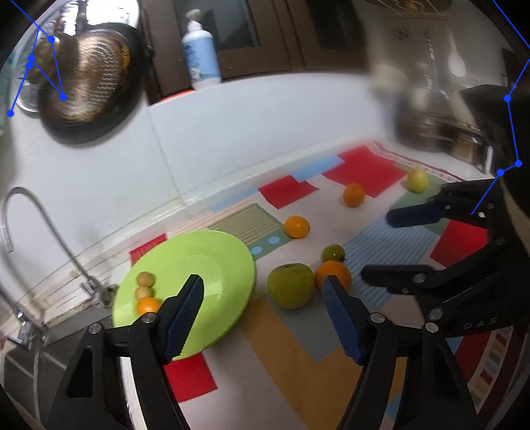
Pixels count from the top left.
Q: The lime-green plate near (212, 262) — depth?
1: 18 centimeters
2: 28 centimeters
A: 2
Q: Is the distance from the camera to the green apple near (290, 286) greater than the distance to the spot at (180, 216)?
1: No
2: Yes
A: 1
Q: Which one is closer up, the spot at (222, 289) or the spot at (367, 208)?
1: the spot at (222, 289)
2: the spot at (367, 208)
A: 1
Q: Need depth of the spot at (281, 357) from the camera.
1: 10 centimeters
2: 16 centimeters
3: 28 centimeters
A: 2
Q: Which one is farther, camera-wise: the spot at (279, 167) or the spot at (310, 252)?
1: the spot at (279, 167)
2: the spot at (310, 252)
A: 1
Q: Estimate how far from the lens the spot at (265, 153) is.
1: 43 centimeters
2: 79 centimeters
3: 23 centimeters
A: 1
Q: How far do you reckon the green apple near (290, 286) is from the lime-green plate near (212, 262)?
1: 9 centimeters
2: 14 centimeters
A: 2
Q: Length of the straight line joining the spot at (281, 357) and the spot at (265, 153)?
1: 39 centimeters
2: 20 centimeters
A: 1
